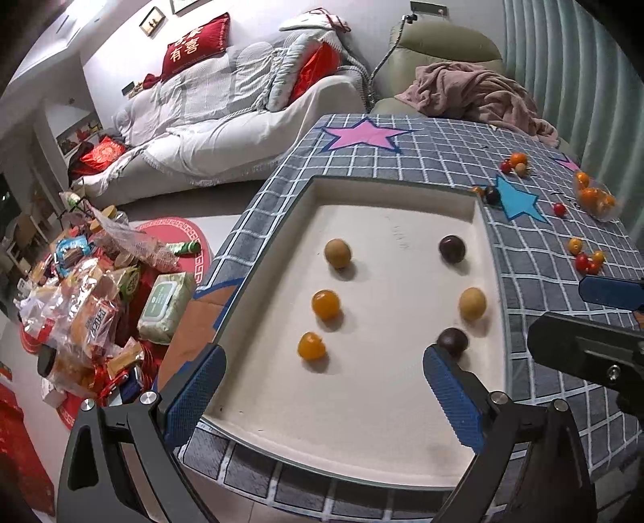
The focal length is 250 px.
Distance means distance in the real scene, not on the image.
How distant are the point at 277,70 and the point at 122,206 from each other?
6.412 ft

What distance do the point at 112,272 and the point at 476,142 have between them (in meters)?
0.866

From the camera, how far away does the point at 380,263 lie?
0.235m

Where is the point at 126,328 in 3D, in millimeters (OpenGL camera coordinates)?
(-415, -111, -387)

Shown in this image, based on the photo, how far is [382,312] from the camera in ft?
0.661

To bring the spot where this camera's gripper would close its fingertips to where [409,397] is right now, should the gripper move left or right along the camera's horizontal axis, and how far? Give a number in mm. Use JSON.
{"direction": "right", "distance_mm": 61}

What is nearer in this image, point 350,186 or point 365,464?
point 365,464

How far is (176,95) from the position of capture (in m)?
1.325

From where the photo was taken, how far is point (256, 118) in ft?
3.258

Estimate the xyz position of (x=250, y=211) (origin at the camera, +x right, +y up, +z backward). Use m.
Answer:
(-0.099, 0.085, -0.312)

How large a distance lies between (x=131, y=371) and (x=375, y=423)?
432mm

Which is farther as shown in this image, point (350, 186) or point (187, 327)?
point (350, 186)

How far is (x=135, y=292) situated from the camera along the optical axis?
1.425ft

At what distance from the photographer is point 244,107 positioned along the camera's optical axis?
50.53 inches

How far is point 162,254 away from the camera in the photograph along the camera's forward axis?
21.07 inches

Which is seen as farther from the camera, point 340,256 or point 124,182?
point 124,182

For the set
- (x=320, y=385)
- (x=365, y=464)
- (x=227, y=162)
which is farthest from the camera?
(x=227, y=162)

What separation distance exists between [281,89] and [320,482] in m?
1.316

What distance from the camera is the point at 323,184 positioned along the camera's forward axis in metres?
0.302

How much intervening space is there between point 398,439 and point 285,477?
82 mm

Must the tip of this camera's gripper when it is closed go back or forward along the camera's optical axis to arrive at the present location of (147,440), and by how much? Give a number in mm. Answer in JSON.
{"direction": "back", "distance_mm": 86}

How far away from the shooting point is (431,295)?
0.205 metres

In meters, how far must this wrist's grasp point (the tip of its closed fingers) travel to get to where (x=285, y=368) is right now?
0.070

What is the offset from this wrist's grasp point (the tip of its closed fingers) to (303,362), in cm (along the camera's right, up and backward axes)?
(-1.6, -3.2, -5.2)

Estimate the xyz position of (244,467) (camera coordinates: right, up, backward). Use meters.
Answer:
(-0.057, -0.137, -0.131)

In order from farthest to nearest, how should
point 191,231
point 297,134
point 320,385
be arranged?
1. point 297,134
2. point 191,231
3. point 320,385

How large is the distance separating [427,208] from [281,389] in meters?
0.254
